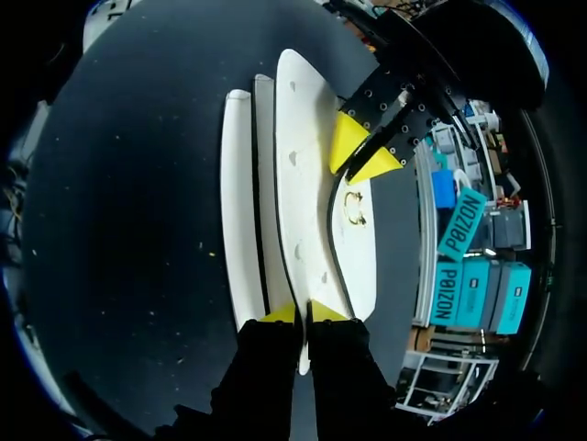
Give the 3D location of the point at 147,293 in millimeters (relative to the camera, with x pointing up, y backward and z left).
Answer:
(-40, -87, 97)

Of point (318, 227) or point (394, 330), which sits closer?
point (318, 227)

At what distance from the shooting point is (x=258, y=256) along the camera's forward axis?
0.432ft

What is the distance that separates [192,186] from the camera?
112 millimetres

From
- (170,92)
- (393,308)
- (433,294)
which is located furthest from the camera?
(433,294)

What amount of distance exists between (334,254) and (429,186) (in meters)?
0.95

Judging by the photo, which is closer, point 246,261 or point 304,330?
point 304,330

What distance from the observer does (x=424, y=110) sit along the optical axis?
91 millimetres

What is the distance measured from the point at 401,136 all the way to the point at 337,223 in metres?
0.07

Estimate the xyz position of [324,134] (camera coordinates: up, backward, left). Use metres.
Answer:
(0.065, -0.123, -0.014)

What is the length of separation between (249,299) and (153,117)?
14.8 centimetres

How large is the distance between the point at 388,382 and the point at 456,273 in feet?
2.20

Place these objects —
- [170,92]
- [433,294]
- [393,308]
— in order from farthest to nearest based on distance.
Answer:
[433,294] > [393,308] > [170,92]

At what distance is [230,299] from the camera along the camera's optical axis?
127 millimetres

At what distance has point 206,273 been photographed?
0.12 metres

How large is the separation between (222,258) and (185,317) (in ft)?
0.16

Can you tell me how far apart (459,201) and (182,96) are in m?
1.03

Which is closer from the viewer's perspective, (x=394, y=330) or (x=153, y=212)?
(x=153, y=212)

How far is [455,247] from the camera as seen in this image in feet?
2.38

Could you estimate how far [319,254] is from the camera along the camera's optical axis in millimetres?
112

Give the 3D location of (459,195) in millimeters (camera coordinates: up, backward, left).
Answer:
(159, -699, -744)

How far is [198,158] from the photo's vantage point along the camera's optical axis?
11.4 cm

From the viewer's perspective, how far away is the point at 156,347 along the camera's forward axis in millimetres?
83
